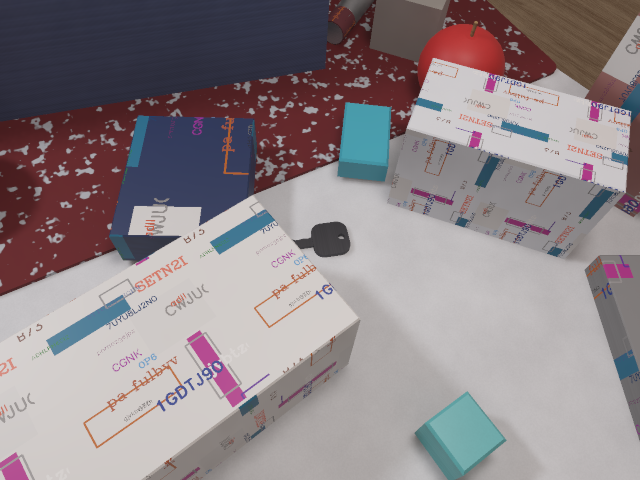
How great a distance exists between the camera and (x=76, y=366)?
0.692 ft

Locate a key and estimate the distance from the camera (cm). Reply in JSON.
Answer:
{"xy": [327, 240], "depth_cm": 32.1}

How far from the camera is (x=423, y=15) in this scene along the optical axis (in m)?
0.375

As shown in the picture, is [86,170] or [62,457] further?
[86,170]

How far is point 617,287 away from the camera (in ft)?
0.961

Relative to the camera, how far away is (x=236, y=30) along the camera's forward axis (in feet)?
1.151

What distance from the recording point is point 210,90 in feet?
1.260

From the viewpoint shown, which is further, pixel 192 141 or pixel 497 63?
pixel 497 63

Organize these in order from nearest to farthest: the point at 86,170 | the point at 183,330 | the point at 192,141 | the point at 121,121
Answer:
the point at 183,330
the point at 192,141
the point at 86,170
the point at 121,121

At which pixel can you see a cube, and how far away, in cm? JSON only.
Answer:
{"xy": [459, 437], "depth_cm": 24.1}

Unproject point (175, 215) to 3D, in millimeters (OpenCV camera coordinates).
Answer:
(-82, -14, 292)

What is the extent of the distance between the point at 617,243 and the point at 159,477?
0.300 metres

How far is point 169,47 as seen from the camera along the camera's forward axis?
0.348 meters

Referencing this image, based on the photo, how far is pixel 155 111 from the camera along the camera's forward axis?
0.371 m

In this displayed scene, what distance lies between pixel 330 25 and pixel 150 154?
18.3cm

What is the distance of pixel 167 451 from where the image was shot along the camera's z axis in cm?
19.6

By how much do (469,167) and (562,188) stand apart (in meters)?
0.049

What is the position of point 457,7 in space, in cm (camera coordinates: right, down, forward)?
(11.9, -20.1, 44.7)

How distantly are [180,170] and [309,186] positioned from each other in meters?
0.085
